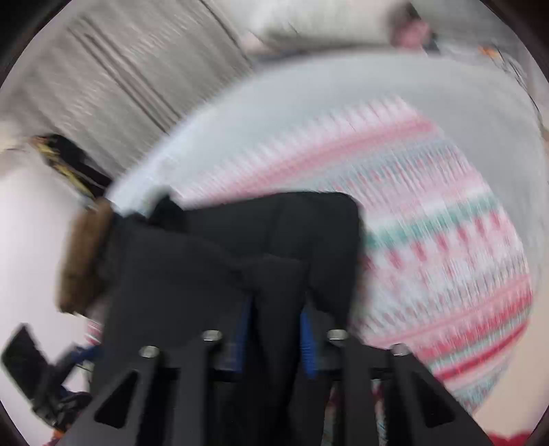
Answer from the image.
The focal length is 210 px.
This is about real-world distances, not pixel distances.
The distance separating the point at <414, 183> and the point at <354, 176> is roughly 3 inches.
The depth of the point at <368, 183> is 9 inches.
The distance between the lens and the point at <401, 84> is 13 inches.
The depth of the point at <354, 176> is 10 inches.
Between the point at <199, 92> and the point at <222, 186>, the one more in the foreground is the point at <222, 186>.
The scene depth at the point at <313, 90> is 19 inches.
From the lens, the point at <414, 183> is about 8 inches away.
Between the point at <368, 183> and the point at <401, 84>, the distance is 14 inches.
